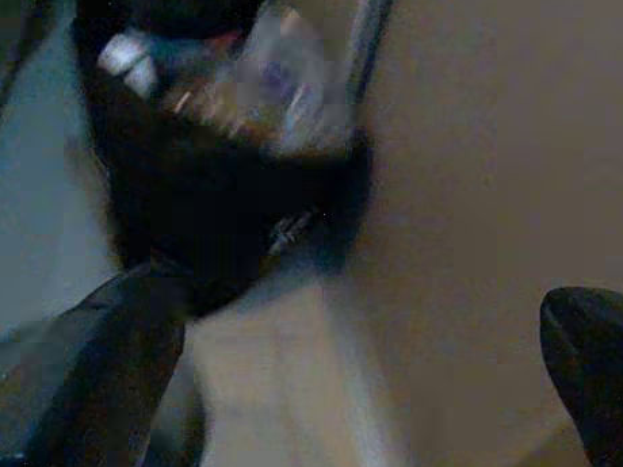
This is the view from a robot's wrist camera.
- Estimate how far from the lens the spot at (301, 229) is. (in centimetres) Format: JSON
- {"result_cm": 93.1}
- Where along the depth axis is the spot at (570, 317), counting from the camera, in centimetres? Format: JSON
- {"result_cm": 9.1}
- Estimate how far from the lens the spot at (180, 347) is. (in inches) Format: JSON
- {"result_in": 4.0}
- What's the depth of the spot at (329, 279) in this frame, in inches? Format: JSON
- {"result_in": 40.0}
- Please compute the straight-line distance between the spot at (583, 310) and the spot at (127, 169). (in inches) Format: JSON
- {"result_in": 32.3}
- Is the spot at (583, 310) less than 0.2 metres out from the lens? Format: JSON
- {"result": true}
